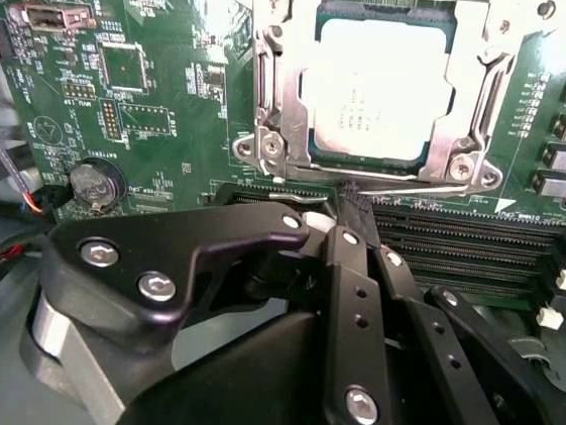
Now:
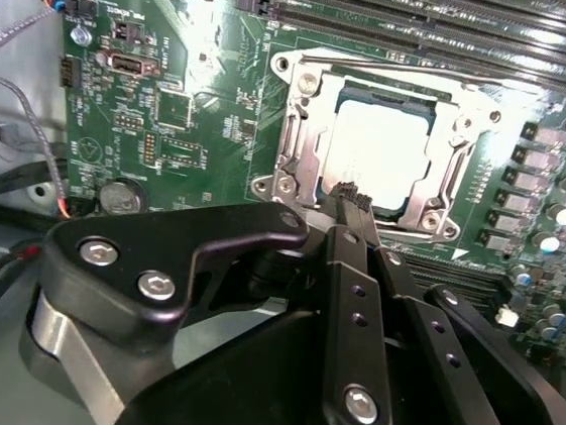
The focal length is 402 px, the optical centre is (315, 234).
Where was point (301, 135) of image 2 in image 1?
[278, 78]
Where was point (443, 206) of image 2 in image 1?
[477, 147]
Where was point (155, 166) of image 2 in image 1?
[122, 139]
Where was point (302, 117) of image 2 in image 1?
[275, 53]
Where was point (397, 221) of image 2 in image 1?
[417, 173]
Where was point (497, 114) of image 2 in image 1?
[550, 5]
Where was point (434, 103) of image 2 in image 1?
[453, 4]
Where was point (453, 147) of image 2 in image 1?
[485, 65]
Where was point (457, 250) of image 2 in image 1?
[501, 201]
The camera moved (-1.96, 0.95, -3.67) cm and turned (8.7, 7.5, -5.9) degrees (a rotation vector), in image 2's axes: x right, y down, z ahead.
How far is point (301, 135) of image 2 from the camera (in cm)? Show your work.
In image 1: (278, 78)
Lens distortion: small
With the camera's turn undone = (278, 78) rotated by (-8.7, -7.5, 5.9) degrees = (240, 137)
Shift in x = 240 - 301 = -61 px
Pixels from centre = 240 - 315 = -75 px
Depth = (focal length * move right - pixels from centre * move ahead) / shift = (402 * (-1.96) - (-75) * (-3.67)) / (-61) = (-787.92 - 275.25) / (-61) = -1063.17 / (-61) = 17.4 cm
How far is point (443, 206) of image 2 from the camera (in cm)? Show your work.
In image 1: (477, 147)
Lens distortion: small
With the camera's turn undone = (477, 147) rotated by (-8.7, -7.5, 5.9) degrees = (421, 225)
Shift in x = 421 - 443 = -22 px
Pixels from centre = 421 - 315 = 106 px
Depth = (focal length * move right - pixels from centre * move ahead) / shift = (402 * (-1.96) - 106 * (-3.67)) / (-22) = (-787.92 - (-389.02)) / (-22) = -398.9 / (-22) = 18.1 cm
